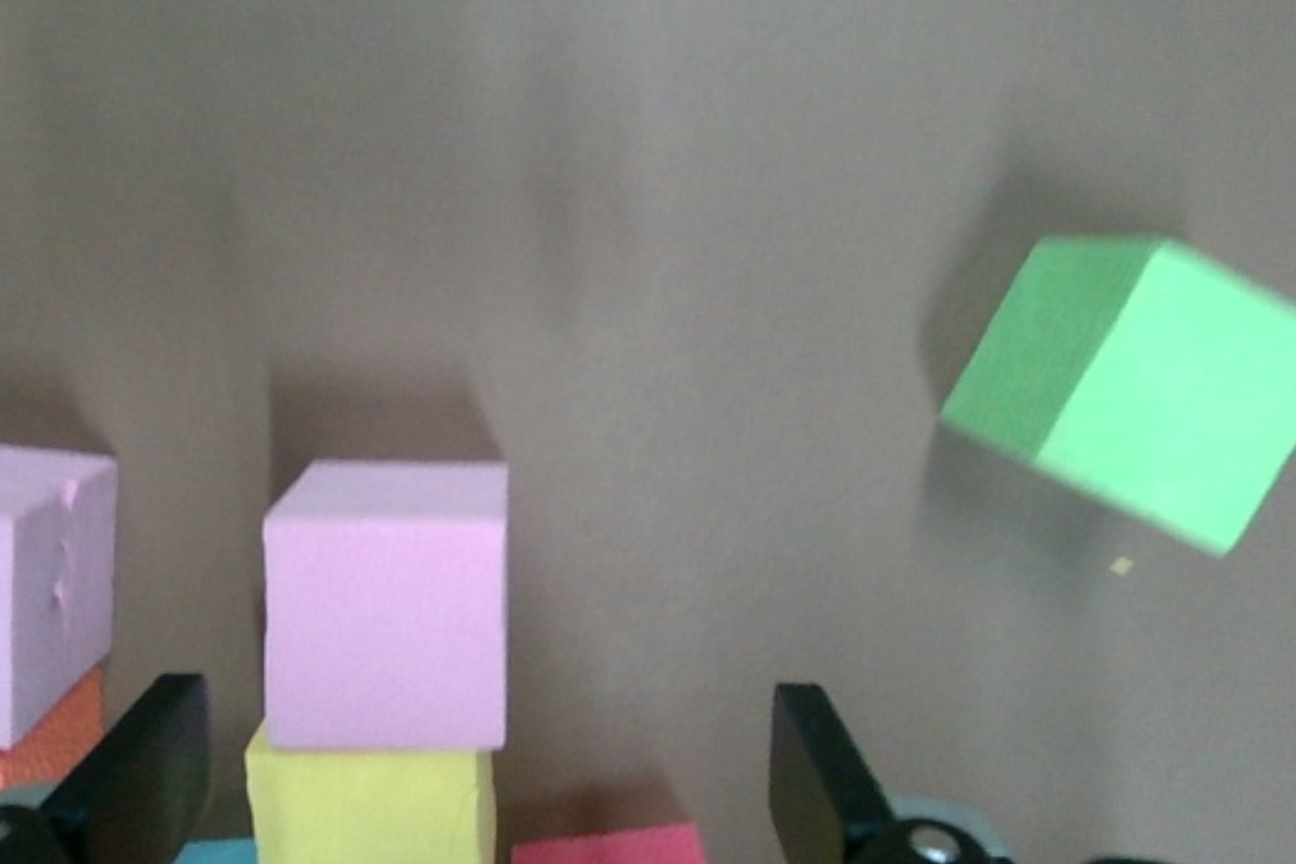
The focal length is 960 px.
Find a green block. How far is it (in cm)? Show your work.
Location: (1134, 371)
Edges: (1089, 491), (1210, 259)
Apparent size = sqrt((1210 - 1089)^2 + (491 - 259)^2) = 262 px
Actual size ≈ 6.2 cm
Depth = focal length * actual size / apparent size = 960 * 6.2 / 262 = 22.7 cm
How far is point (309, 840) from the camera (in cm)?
24.4
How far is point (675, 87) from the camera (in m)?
0.277
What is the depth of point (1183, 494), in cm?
23.6
